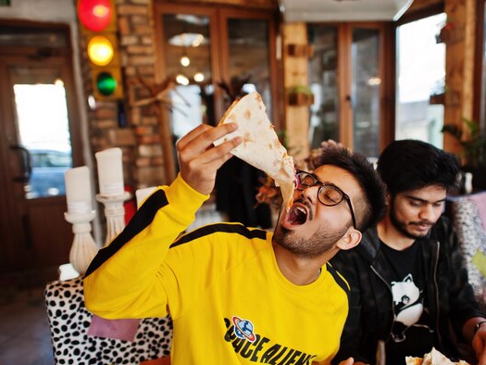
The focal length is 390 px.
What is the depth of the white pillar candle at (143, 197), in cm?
138.1
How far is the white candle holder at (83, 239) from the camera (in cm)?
138.6
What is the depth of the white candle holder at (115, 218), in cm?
142.9
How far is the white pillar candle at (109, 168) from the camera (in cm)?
142.0
